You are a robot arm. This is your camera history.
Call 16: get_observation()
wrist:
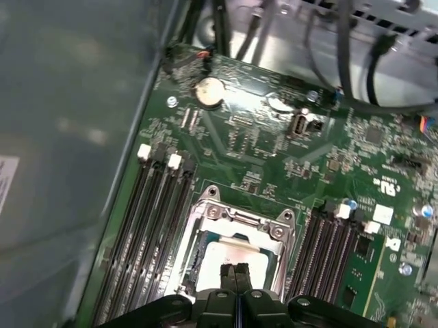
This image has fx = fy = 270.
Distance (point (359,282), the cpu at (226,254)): 86 mm
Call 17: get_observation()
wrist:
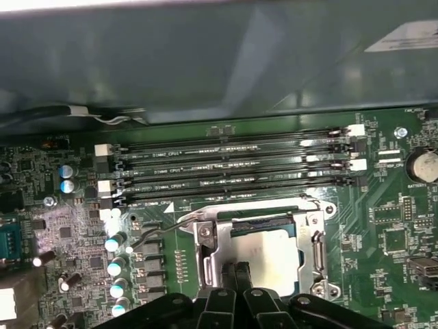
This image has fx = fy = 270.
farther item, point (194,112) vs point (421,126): Point (421,126)
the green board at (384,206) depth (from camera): 181 mm
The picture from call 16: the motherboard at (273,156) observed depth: 194 mm
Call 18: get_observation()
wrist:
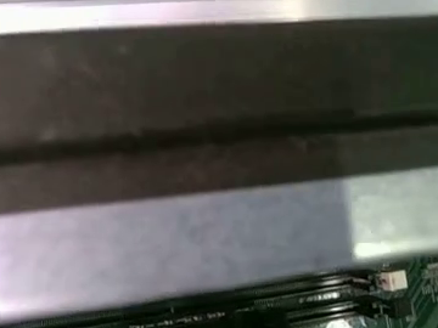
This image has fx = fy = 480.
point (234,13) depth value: 220 mm
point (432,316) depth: 193 mm
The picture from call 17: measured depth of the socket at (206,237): 170 mm
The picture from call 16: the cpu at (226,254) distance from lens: 182 mm
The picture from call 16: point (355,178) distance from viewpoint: 195 mm
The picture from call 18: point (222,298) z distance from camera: 179 mm
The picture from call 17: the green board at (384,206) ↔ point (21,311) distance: 228 mm
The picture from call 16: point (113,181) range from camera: 183 mm
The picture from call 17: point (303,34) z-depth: 62 mm
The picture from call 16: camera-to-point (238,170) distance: 193 mm
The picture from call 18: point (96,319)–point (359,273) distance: 95 mm
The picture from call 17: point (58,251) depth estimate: 170 mm
